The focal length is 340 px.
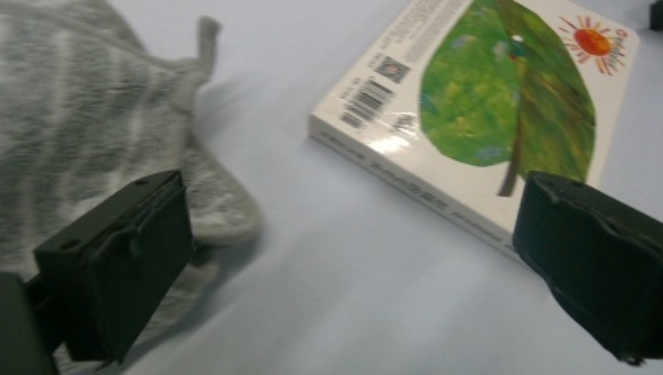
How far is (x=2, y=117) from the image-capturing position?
0.366 ft

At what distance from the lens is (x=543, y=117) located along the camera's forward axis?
0.171 metres

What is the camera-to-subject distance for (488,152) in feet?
0.514

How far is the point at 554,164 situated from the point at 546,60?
0.071m

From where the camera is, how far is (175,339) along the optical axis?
0.126 meters

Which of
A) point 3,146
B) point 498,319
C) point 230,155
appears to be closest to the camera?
point 3,146

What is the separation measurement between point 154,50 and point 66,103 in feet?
0.258

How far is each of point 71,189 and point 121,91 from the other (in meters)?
0.040

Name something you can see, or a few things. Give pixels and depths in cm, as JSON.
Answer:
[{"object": "book", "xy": [483, 100], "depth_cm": 17.1}, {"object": "grey striped cloth", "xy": [94, 141], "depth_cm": 12.5}]

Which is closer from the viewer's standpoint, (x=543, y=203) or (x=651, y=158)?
(x=543, y=203)

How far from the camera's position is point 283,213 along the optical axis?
15.1 cm

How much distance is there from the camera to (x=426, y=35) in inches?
7.45

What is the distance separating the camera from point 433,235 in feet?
0.503

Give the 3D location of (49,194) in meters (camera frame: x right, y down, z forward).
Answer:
(-0.101, 0.002, 0.121)

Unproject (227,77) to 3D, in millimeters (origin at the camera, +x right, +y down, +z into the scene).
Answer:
(-56, -59, 180)

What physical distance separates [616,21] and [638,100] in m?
0.072

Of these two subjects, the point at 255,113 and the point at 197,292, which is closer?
the point at 197,292

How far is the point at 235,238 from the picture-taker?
0.129m
